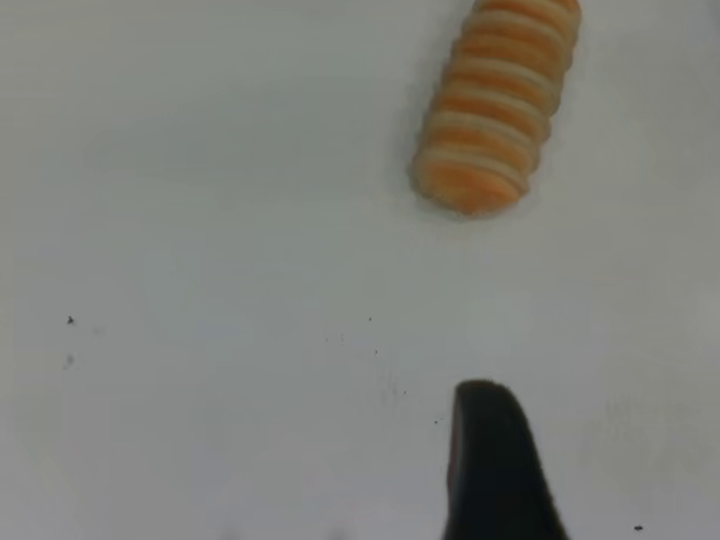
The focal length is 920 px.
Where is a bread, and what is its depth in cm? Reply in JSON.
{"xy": [501, 89], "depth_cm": 48.9}
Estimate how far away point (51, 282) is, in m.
0.48
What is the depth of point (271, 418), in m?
0.47
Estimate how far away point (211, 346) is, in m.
0.48
